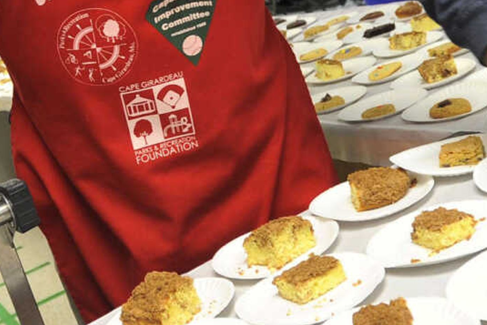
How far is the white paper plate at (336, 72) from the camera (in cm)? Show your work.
Endpoints: (307, 73), (372, 64)
Physical size ≈ 21.7 cm
Size in pixels = √((372 - 307)² + (73 - 64)²) = 66 px
Focal length ≈ 880 px
Distance = focal length × physical size / size in pixels = 880 × 21.7 / 66 = 289.3 cm
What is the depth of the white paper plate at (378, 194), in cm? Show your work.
Endpoints: (308, 207), (434, 182)
Physical size ≈ 22.8 cm
Size in pixels = √((434 - 308)² + (207 - 182)²) = 128 px
Distance = focal length × physical size / size in pixels = 880 × 22.8 / 128 = 156.8 cm
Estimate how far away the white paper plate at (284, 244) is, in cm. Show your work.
Endpoints: (214, 273), (334, 221)
Physical size ≈ 21.5 cm
Size in pixels = √((334 - 214)² + (273 - 221)²) = 131 px
Distance = focal length × physical size / size in pixels = 880 × 21.5 / 131 = 144.4 cm
